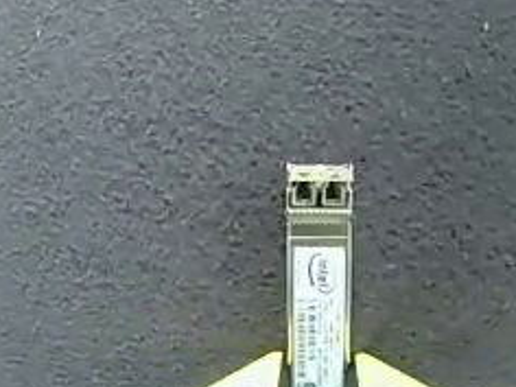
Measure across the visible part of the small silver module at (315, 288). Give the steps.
Real size ≈ 1.4 cm
Opposite edges: (287, 288), (350, 288)
Apparent size = 350 - 287 = 63 px
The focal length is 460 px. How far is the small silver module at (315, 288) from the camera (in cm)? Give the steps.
Depth = focal length * real size / apparent size = 460 * 1.4 / 63 = 10.2 cm
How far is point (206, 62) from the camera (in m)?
0.105
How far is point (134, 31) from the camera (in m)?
0.106
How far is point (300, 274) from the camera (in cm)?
9.8
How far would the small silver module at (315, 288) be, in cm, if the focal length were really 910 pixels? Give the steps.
Depth = focal length * real size / apparent size = 910 * 1.4 / 63 = 20.2 cm
